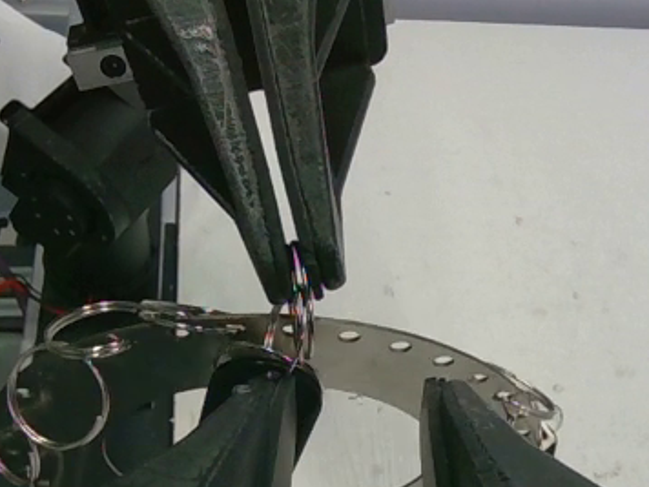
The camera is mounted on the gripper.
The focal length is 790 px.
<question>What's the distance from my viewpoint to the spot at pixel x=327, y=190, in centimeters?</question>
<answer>13.8 cm</answer>
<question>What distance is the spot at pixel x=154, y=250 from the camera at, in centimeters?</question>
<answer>51.5 cm</answer>
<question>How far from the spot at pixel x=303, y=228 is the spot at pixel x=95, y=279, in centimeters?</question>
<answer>36.3 cm</answer>
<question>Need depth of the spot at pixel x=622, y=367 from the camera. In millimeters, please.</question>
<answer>511 mm</answer>
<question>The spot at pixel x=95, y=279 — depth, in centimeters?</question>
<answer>47.6 cm</answer>
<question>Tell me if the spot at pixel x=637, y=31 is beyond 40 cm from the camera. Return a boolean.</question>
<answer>True</answer>
